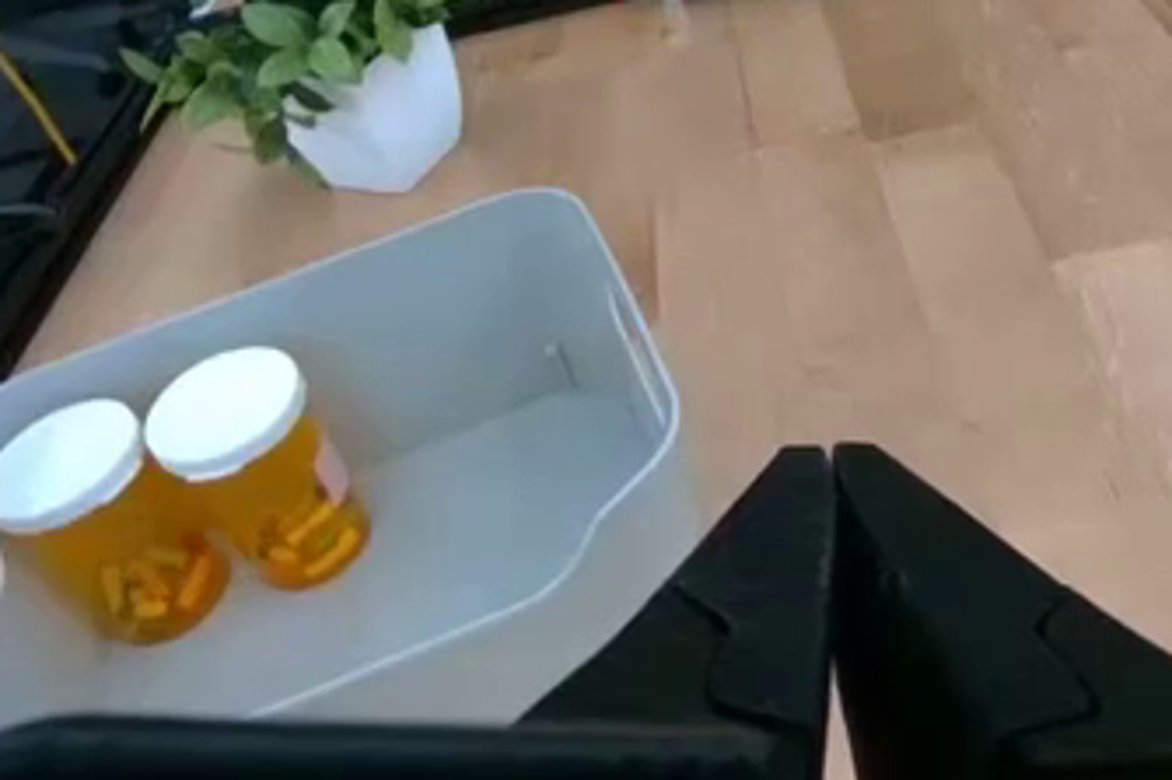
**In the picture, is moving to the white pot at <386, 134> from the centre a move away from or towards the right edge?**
away from

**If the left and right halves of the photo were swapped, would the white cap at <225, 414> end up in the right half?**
yes

